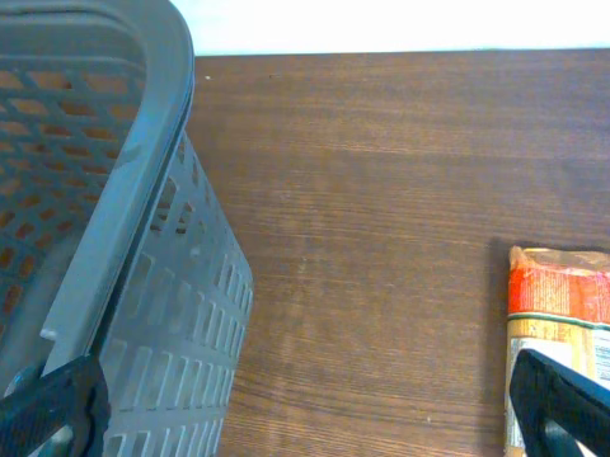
The photo places the spot at (605,37) at a depth of 17.8 inches.
The range from the camera to the spot at (325,83) is 20.1 inches.
The distance from the camera to the spot at (390,331) is 14.8 inches.
A straight line from the spot at (346,297) to the spot at (506,376) would be 6.0 inches long.
In camera coordinates, the spot at (506,376) has a depth of 13.5 inches.
Measured point to point, the spot at (155,172) and the spot at (383,132) are 14.4 inches apart.
Along the camera's viewing axis, the spot at (155,172) is 5.6 inches out.
